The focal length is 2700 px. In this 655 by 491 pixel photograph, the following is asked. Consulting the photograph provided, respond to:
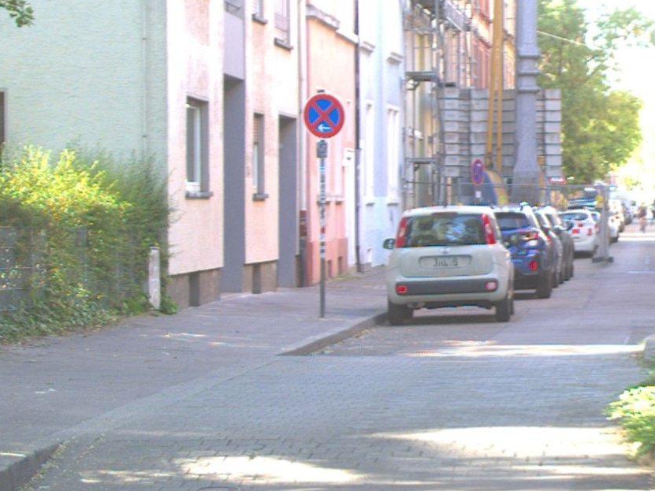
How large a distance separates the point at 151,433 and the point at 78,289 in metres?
10.9

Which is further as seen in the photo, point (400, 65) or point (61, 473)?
point (400, 65)

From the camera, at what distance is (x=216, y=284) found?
1438 inches

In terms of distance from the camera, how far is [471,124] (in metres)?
69.1

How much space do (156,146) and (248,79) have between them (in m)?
4.53

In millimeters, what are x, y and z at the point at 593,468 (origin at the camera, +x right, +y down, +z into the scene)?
(1520, 1262, 15335)

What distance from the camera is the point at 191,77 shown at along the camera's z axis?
3434 cm

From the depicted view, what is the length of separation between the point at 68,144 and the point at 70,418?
16.2 meters

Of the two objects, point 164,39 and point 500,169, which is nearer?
point 164,39

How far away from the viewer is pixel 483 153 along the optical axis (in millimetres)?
69110

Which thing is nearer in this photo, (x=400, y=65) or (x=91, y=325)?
(x=91, y=325)

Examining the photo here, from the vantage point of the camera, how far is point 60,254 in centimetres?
2743

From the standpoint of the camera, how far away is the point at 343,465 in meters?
15.8

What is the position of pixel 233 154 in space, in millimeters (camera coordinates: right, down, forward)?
(-1297, -1265, 37649)

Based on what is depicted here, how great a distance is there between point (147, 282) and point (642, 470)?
56.5ft

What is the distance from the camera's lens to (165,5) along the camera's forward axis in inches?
1352

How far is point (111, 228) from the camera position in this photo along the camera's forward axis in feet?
98.1

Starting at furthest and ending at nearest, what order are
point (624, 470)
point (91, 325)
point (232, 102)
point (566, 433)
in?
point (232, 102), point (91, 325), point (566, 433), point (624, 470)

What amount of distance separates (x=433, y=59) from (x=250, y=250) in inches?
1148

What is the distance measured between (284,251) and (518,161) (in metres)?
27.3

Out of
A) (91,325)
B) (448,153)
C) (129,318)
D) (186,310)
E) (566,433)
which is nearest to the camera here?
(566,433)

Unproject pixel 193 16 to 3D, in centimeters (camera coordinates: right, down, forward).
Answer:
(-170, -288, 3429)

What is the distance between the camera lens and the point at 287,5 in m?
43.2
